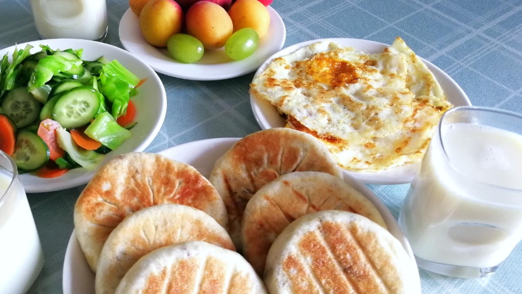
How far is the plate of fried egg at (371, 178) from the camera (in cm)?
43.5
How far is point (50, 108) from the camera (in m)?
0.39
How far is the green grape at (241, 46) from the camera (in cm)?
47.3
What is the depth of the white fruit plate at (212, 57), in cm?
49.2
